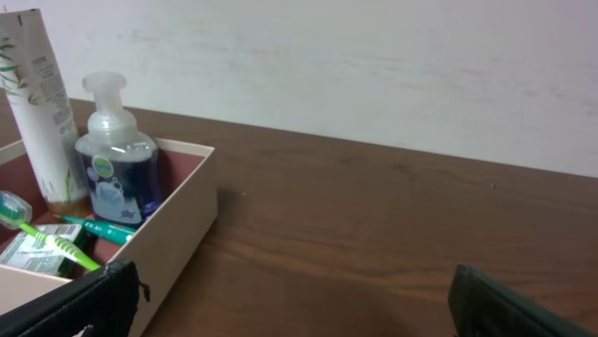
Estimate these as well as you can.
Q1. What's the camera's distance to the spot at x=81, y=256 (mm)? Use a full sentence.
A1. The range from the camera to the spot at x=81, y=256 is 271 millimeters.

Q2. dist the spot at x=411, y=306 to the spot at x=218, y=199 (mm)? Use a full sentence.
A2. The spot at x=411, y=306 and the spot at x=218, y=199 are 252 millimeters apart.

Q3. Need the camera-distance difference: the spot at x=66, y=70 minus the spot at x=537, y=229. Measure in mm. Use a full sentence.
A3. The distance from the camera to the spot at x=66, y=70 exceeds that to the spot at x=537, y=229 by 221 millimeters.

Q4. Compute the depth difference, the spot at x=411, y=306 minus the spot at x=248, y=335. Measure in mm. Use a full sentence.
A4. The offset in depth of the spot at x=411, y=306 relative to the spot at x=248, y=335 is 41 millimeters.

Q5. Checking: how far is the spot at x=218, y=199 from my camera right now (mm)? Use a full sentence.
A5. From the viewpoint of this photo, the spot at x=218, y=199 is 414 millimeters away.

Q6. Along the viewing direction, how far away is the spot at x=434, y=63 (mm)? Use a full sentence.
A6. From the lens, the spot at x=434, y=63 is about 516 millimeters away.

